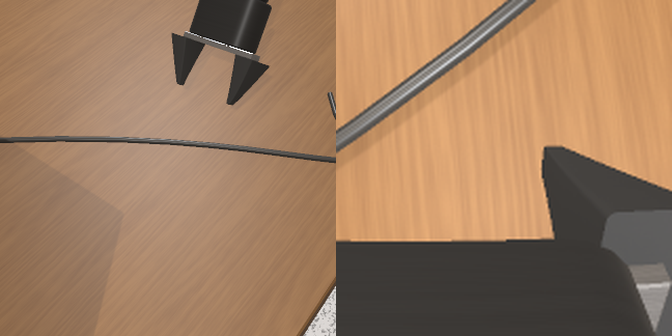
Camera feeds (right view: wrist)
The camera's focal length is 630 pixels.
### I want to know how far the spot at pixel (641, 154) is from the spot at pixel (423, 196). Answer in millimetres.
I'd say 72mm.

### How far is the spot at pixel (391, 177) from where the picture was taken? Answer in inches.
Somewhere near 7.9in.

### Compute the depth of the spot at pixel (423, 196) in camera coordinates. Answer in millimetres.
It's roughly 201mm from the lens.

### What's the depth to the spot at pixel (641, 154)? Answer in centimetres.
It's about 20.1cm away.

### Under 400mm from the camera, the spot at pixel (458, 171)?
Yes.

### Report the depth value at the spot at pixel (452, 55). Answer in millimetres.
199mm.

